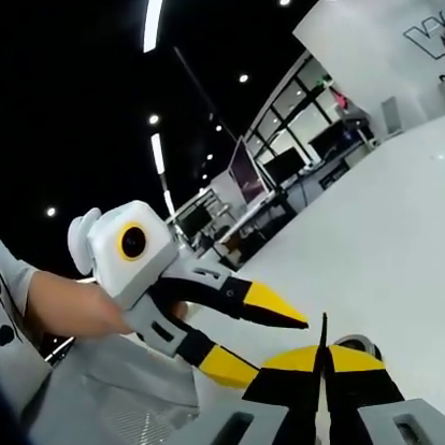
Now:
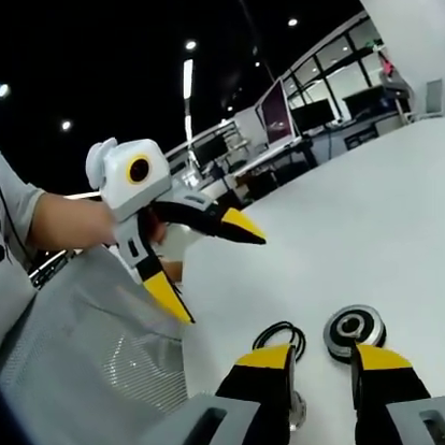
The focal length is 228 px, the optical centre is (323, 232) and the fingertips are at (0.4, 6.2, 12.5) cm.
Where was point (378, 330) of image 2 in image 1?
[370, 353]
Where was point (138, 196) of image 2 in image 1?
[140, 274]
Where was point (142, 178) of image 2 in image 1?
[140, 252]
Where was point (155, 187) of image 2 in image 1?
[159, 259]
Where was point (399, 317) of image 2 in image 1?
[393, 336]
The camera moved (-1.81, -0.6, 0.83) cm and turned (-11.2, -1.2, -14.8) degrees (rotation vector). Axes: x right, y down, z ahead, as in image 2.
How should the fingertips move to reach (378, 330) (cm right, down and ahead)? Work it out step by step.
Same point in image 1: (370, 353)
Lens distortion: too large to triangulate
Depth by eye: about 13.5 cm
Right of the camera: about 3.6 cm
Down from the camera: about 6.4 cm
From the fingertips = (right, down, depth) - fingertips = (3.6, 6.4, 13.5) - (0.4, 6.2, 12.5) = (3.2, 0.2, 1.0) cm
If I closed now, would that point be between the fingertips? maybe
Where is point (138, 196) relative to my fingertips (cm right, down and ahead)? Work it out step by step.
Same point in image 1: (140, 274)
Lens distortion: too large to triangulate
Depth by eye: about 16.1 cm
Right of the camera: about -17.5 cm
Down from the camera: about -3.4 cm
From the fingertips = (right, down, depth) - fingertips = (-17.5, -3.4, 16.1) - (0.4, 6.2, 12.5) = (-17.9, -9.6, 3.6) cm
If I closed now, would that point be between the fingertips? no
